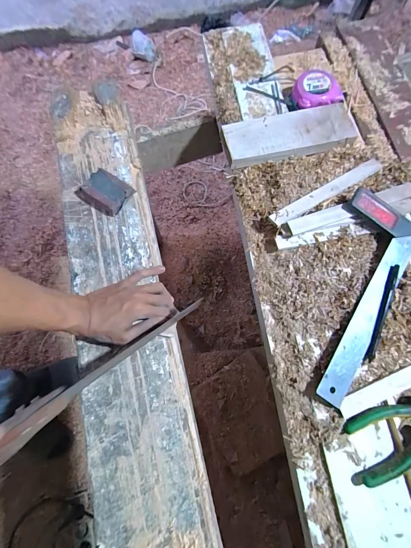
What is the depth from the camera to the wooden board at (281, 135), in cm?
45.6
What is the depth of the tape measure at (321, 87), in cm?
48.8
